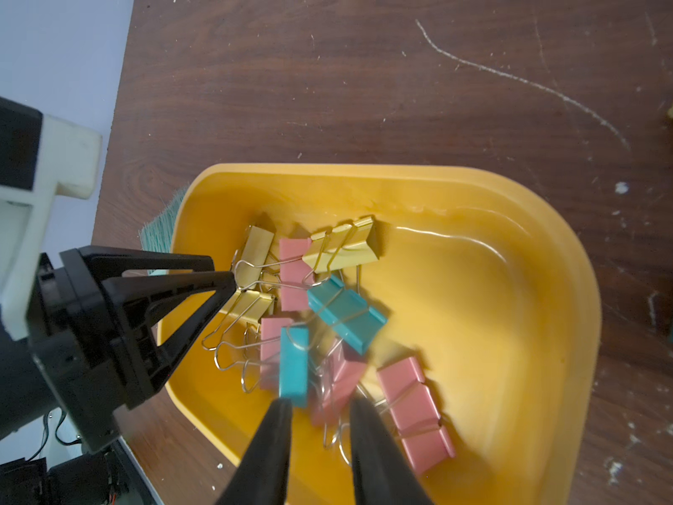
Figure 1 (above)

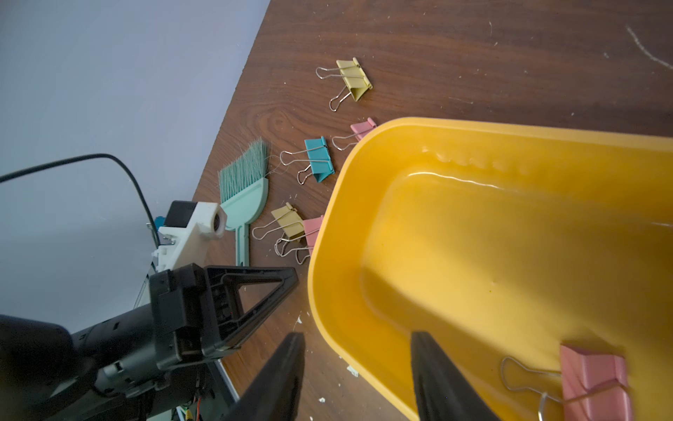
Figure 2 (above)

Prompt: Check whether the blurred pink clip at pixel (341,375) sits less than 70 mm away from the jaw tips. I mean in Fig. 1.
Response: Nope.

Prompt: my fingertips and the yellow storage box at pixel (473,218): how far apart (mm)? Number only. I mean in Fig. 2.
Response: 151

